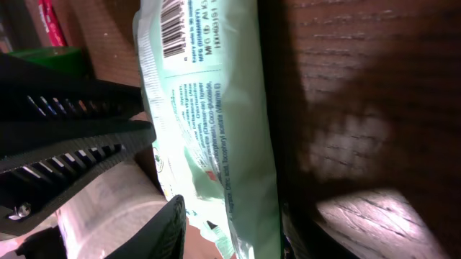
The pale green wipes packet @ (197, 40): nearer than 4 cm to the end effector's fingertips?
no
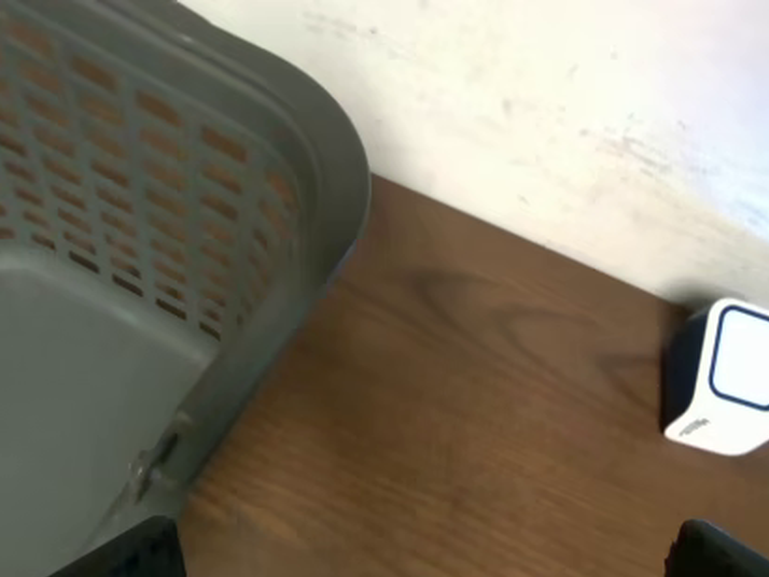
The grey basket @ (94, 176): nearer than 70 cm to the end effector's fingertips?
yes
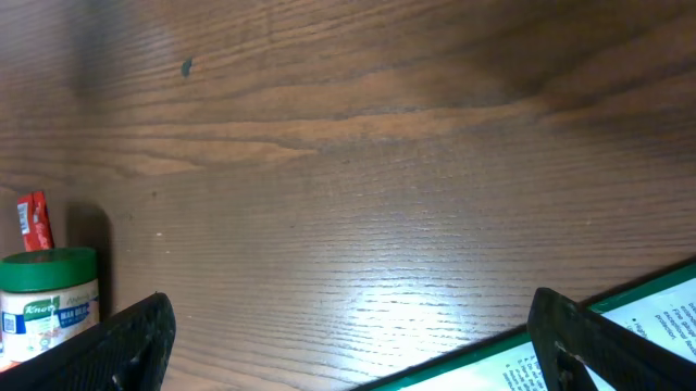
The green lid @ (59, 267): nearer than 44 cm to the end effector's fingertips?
yes
